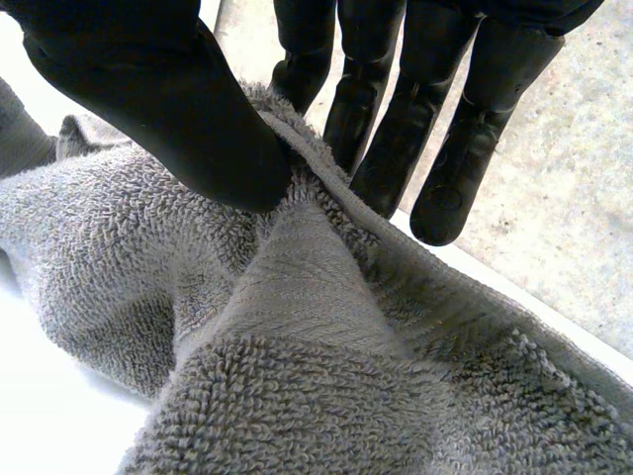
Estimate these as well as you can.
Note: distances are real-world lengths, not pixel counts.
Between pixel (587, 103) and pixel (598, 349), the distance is 34.3 cm.
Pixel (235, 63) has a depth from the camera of 92.0 cm.
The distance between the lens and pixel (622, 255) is 53.3 cm.
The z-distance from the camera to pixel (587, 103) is 52.8 cm.
